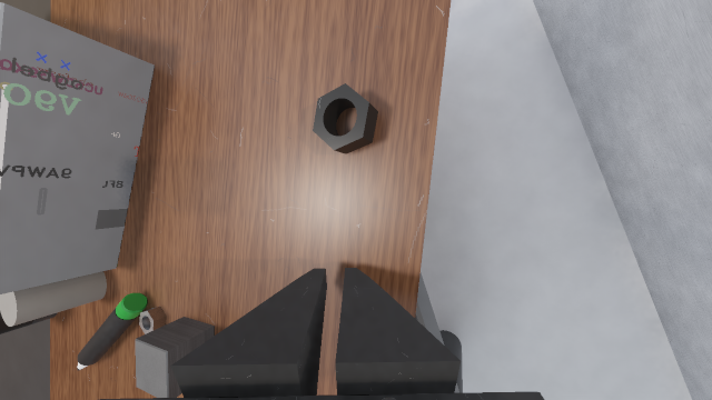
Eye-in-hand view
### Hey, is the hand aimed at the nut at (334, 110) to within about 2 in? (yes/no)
No

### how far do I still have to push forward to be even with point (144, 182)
About 3.3 in

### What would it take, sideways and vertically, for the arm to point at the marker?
6.8 in left, 3.1 in down

